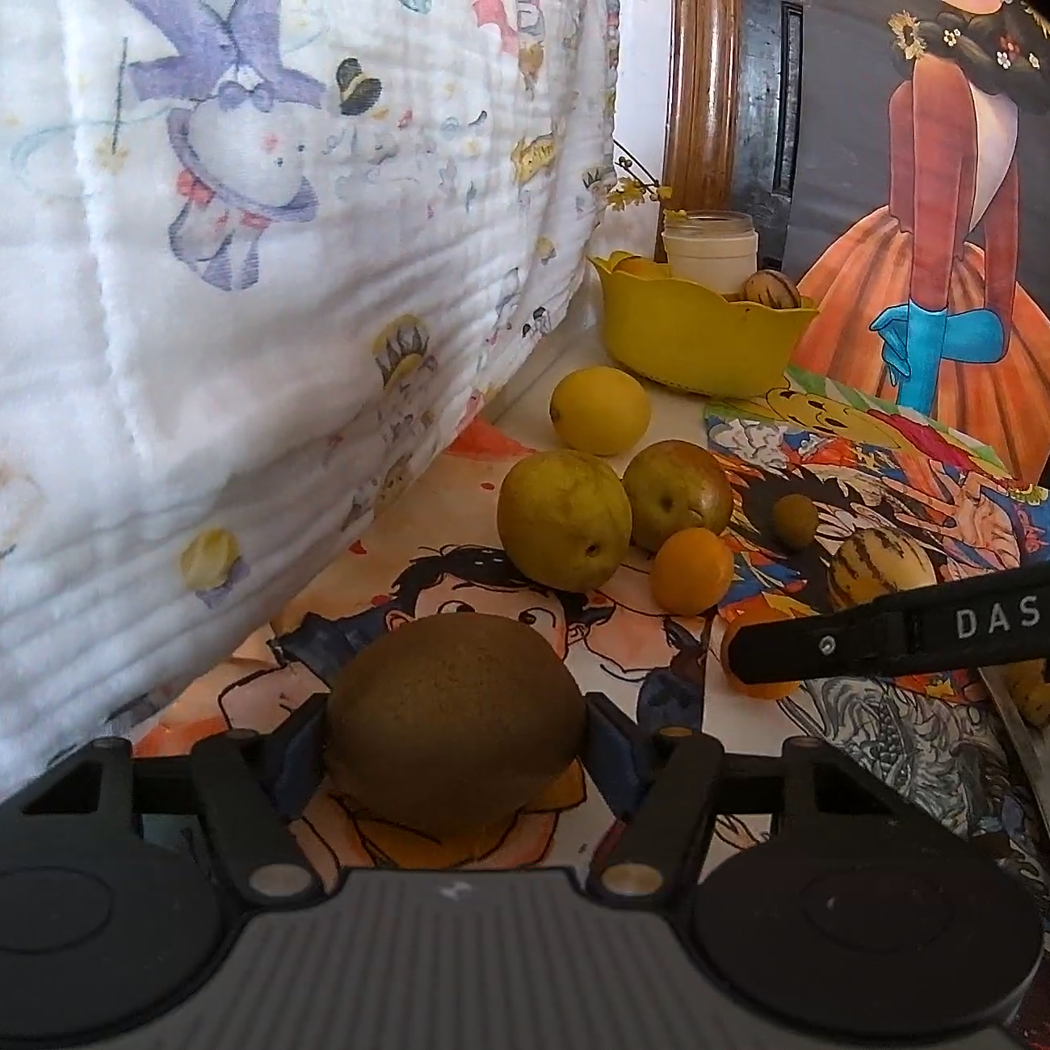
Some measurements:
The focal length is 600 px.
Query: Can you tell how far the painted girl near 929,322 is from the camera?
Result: About 63.2 centimetres.
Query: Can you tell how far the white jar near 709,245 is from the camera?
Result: About 39.8 centimetres.
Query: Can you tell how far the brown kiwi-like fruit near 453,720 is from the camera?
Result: About 12.0 centimetres.
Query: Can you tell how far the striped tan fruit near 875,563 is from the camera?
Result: About 20.1 centimetres.
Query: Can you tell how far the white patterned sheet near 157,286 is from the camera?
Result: About 7.9 centimetres.
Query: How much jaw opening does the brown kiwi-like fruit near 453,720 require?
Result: About 5.7 centimetres.
